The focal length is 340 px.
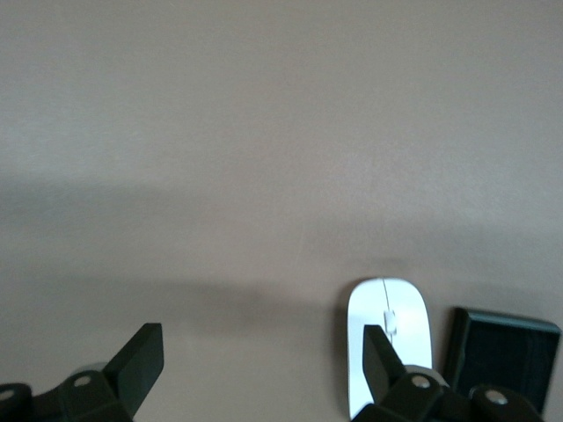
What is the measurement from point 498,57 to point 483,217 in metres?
0.114

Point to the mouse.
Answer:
(388,339)

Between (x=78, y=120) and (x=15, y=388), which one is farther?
(x=78, y=120)

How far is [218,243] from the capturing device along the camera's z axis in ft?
0.772

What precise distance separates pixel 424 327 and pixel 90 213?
0.236m

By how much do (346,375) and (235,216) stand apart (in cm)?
14.0

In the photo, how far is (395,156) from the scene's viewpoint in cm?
23.9

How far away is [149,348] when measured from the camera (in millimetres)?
137

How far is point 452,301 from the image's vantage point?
0.247 metres

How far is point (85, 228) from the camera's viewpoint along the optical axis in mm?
230

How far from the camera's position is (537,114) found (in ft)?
0.800

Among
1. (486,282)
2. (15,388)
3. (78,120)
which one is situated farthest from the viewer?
(486,282)

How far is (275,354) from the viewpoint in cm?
24.2

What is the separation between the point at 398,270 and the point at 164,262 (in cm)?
16.5

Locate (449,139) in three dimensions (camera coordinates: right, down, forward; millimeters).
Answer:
(117, -54, 241)

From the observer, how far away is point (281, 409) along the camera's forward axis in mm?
244

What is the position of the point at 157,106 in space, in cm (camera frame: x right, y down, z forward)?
(-8.5, -7.3, 22.9)

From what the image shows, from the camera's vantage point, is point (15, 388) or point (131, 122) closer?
point (15, 388)
